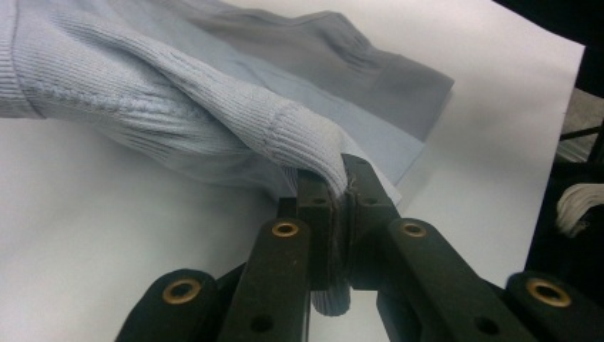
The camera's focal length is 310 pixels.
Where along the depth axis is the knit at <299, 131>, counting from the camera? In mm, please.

About 98 millimeters.

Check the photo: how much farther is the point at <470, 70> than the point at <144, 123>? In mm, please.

About 182 millimeters.

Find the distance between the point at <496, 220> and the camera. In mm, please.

About 213 millimeters.

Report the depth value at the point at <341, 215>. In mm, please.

About 91 millimeters.

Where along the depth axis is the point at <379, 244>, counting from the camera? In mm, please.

About 79 millimeters.

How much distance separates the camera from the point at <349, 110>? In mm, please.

About 243 millimeters.

